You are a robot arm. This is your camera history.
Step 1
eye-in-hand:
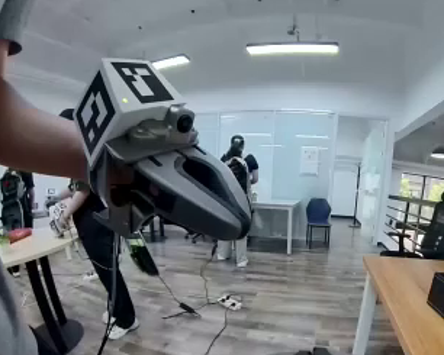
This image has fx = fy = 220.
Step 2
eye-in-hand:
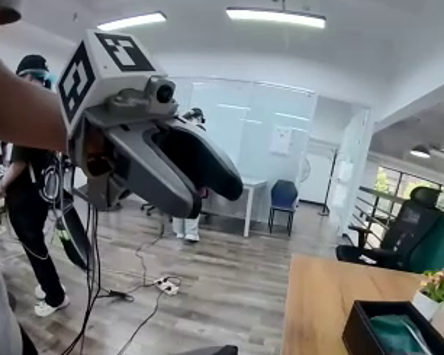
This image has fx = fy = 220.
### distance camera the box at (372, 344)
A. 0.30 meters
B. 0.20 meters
B. 0.20 meters

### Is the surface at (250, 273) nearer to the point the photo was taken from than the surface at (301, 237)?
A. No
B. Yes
B. Yes

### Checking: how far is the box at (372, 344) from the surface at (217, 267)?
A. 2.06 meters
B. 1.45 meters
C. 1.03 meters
A. 2.06 meters

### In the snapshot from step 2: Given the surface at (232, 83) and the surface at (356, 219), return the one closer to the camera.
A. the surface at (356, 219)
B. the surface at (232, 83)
A. the surface at (356, 219)

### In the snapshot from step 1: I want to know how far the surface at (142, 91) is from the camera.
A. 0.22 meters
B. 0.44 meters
A. 0.22 meters

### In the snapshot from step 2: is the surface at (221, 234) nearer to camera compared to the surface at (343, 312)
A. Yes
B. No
B. No

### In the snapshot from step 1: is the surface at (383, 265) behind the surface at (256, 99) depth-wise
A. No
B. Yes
A. No

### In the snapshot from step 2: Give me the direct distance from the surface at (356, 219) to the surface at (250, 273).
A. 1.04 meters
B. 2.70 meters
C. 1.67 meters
B. 2.70 meters

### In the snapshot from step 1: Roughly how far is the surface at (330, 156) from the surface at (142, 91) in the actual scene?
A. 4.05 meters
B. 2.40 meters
A. 4.05 meters

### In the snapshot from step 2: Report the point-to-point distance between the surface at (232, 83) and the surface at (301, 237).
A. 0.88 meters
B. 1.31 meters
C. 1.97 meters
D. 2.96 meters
D. 2.96 meters

